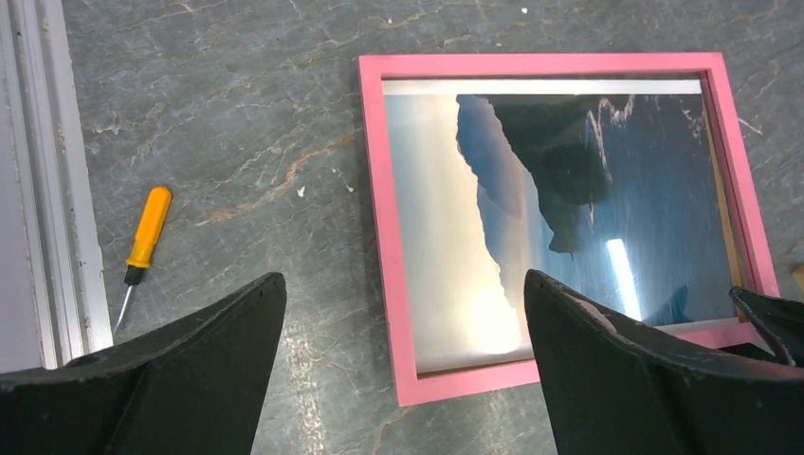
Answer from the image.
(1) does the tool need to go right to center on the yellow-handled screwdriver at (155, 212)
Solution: No
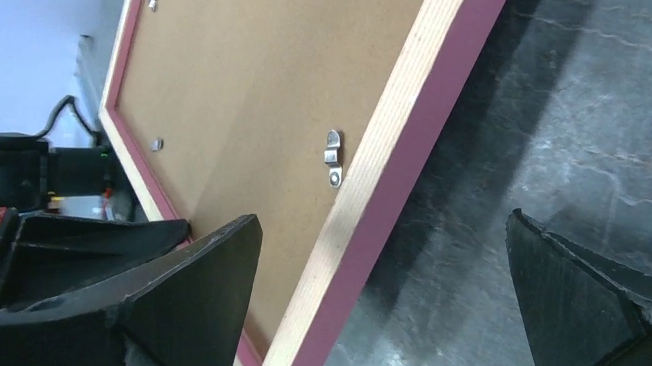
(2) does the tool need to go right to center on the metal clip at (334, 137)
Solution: No
